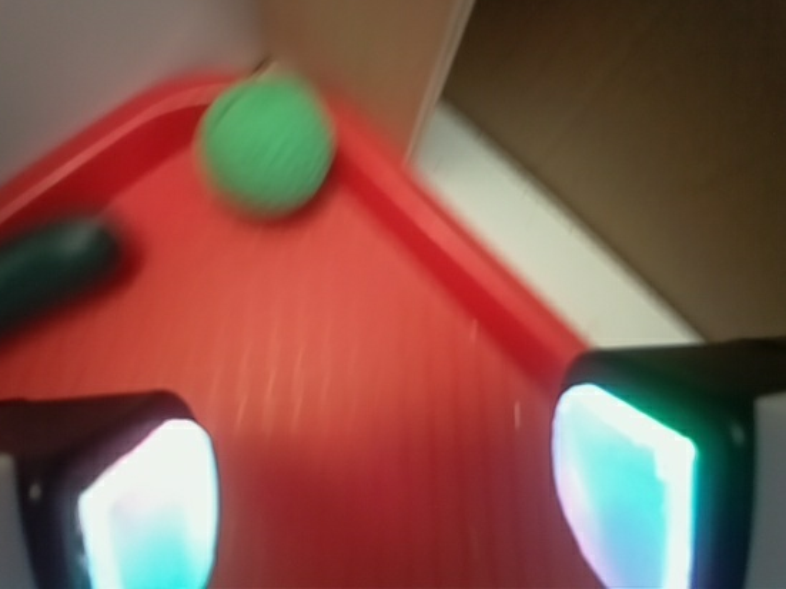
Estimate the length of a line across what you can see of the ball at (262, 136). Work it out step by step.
Physical size ≈ 3.9 cm
Endpoints: (237, 85), (298, 207)
Size in pixels = √((298 - 237)² + (207 - 85)²) = 136 px
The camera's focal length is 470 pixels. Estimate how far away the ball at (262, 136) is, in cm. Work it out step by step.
Depth = focal length × physical size / size in pixels = 470 × 3.9 / 136 = 13.5 cm
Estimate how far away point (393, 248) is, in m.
0.152
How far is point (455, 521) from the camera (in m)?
0.127
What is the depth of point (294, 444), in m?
0.127
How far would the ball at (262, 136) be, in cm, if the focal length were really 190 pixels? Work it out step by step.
Depth = focal length × physical size / size in pixels = 190 × 3.9 / 136 = 5.4 cm
